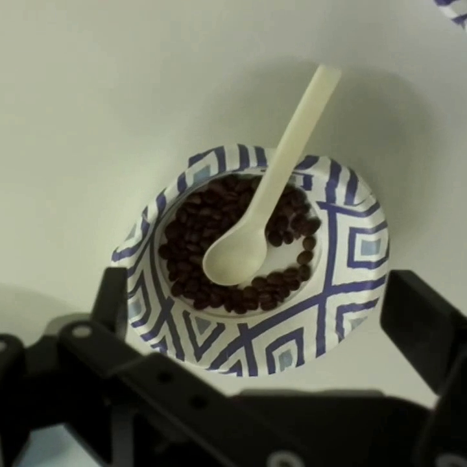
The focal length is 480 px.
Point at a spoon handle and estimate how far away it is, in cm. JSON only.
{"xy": [288, 154], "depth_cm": 21.8}
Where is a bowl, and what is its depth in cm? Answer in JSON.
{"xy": [259, 342], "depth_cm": 29.6}
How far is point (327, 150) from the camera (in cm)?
26.1
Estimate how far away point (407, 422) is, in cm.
8.8
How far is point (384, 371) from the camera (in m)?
0.34
